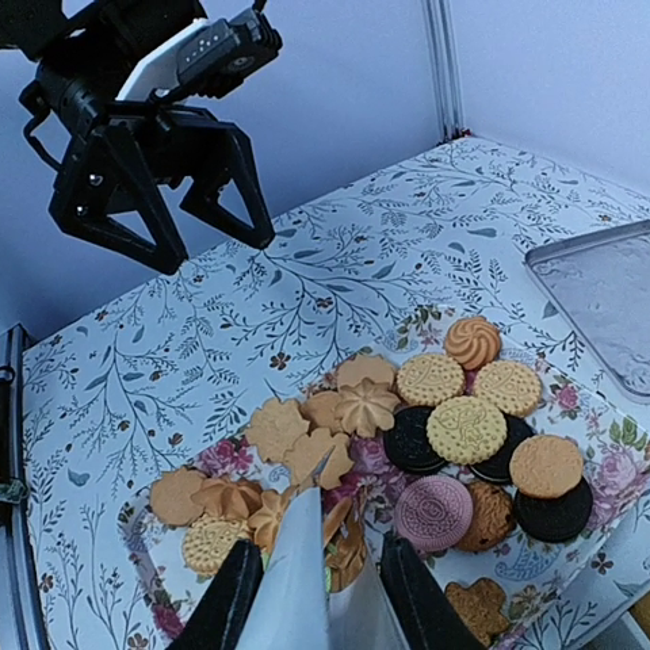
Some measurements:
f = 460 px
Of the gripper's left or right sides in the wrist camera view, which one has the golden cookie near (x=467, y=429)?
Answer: Right.
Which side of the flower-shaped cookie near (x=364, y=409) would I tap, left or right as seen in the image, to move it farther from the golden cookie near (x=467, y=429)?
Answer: Right.
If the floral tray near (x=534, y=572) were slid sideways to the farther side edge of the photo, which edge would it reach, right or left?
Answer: Left.
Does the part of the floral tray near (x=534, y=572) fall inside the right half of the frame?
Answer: Yes.
